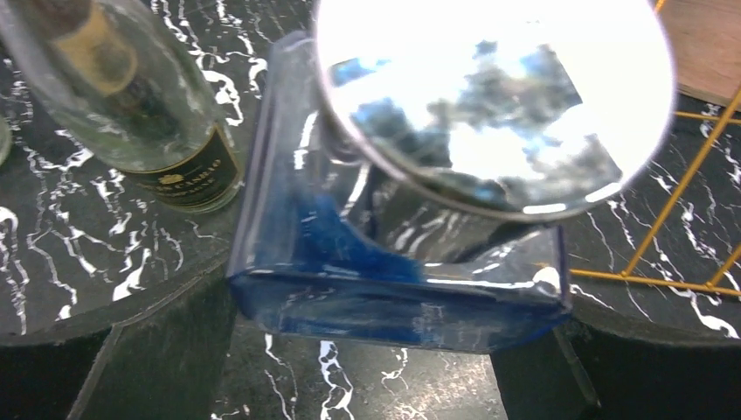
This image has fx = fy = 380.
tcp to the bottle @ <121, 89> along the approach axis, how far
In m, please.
0.078 metres.
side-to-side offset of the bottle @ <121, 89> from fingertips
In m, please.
0.113 metres left.
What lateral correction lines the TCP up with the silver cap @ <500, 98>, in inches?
0.9 inches right.
